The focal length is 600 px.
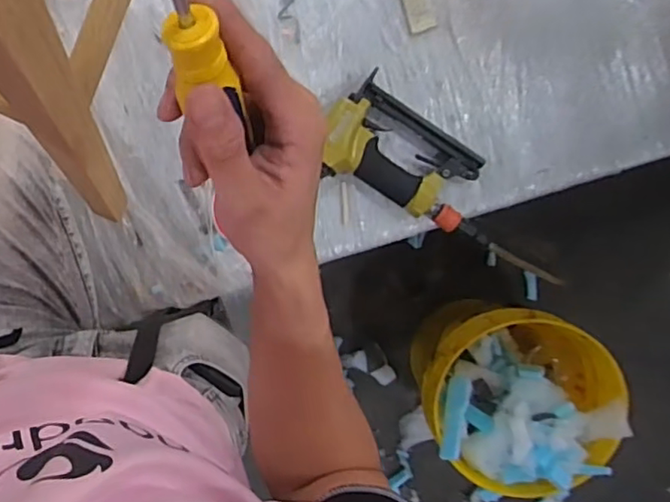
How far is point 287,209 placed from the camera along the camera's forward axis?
300 mm

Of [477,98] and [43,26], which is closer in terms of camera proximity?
[43,26]

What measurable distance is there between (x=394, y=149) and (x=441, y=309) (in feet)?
2.212

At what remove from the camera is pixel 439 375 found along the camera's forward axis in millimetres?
1097

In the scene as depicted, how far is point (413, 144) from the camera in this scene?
780 mm

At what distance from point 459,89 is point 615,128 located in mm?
197

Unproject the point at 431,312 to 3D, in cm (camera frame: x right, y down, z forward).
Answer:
(20.7, 13.9, 138.9)

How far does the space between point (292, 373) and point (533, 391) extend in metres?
0.863

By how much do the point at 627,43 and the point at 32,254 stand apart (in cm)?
73.9

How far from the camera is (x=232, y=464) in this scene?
1.543 feet

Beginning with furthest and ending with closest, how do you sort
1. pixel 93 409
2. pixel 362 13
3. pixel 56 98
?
pixel 362 13, pixel 93 409, pixel 56 98

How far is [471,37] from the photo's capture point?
2.582 feet

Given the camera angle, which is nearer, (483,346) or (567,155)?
(567,155)

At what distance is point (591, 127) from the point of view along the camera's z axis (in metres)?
0.816

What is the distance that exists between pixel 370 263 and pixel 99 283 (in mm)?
725

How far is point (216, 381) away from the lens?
1.954ft

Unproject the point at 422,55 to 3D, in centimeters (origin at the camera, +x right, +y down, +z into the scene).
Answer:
(10.2, -23.8, 77.9)

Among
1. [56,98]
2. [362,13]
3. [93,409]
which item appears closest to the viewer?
[56,98]

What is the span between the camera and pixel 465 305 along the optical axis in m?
1.338

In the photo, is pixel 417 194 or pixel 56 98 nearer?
pixel 56 98

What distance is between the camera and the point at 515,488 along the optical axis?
1.129 metres

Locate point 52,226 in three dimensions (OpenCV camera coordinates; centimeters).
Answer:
(-31.9, -2.8, 64.4)

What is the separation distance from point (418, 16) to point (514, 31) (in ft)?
0.378
